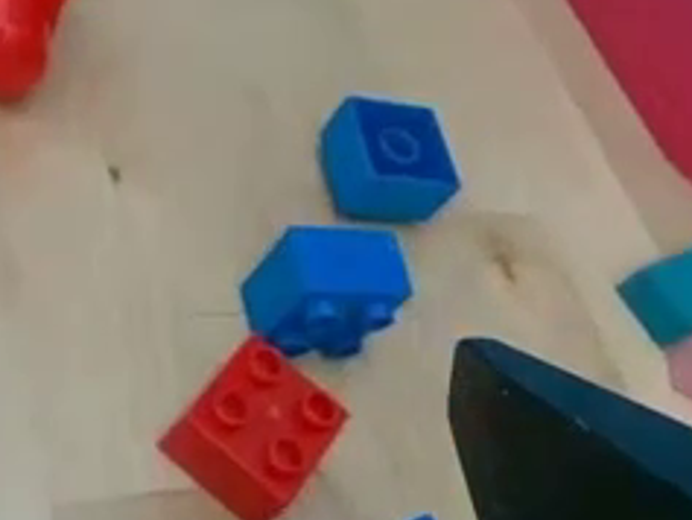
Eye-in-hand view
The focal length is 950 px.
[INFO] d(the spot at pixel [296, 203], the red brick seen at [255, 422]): 9.0 centimeters.
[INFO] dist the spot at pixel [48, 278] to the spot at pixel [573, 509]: 17.5 centimeters.
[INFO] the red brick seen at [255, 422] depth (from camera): 22.2 centimeters.
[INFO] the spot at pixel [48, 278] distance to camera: 23.5 centimeters.
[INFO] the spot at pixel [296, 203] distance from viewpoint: 29.3 centimeters.
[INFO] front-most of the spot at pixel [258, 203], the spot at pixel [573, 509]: The spot at pixel [573, 509].
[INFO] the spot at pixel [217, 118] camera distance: 29.7 centimeters.
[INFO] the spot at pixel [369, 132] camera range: 30.1 centimeters.
